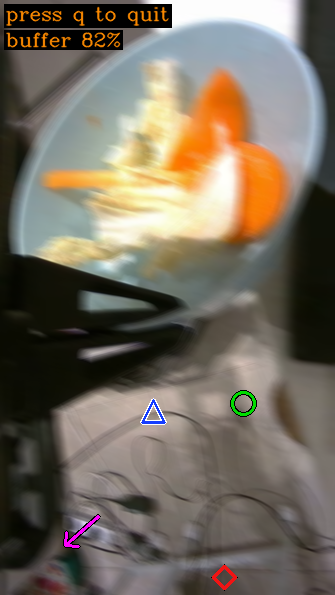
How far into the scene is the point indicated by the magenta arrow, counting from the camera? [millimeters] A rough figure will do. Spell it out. One thousand two hundred thirty-two millimetres.
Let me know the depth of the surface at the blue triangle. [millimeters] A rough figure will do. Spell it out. One thousand one hundred forty-nine millimetres.
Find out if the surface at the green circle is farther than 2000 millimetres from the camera No.
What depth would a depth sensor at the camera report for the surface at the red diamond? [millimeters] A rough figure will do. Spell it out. Nine hundred sixty-four millimetres.
